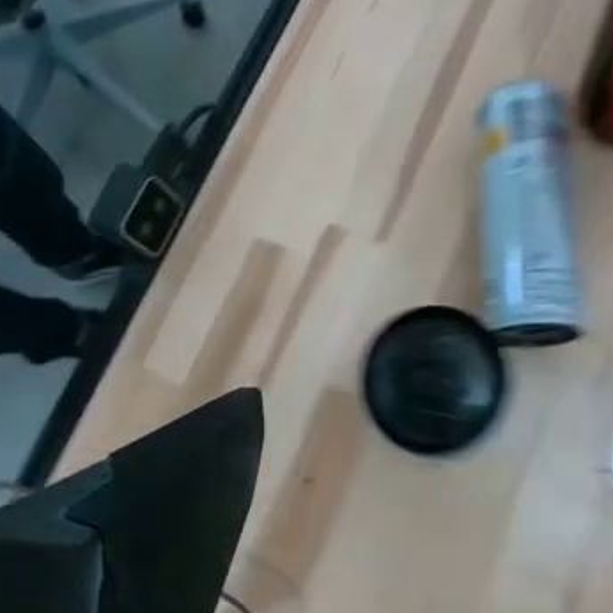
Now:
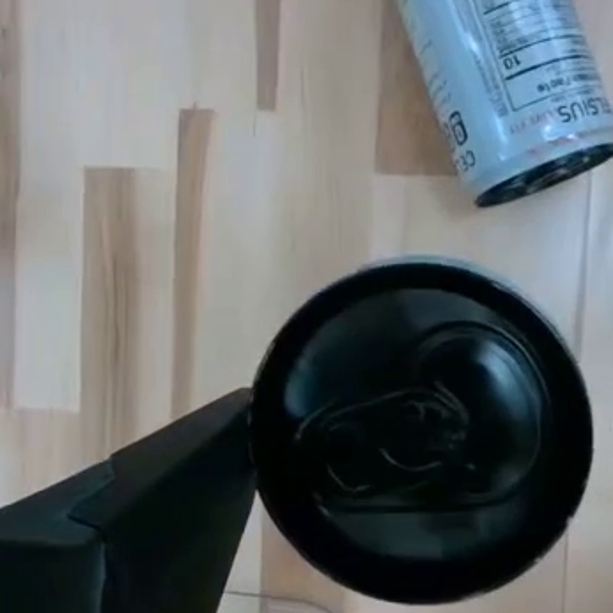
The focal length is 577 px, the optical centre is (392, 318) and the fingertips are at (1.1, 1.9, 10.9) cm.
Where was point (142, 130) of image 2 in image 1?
[300, 227]
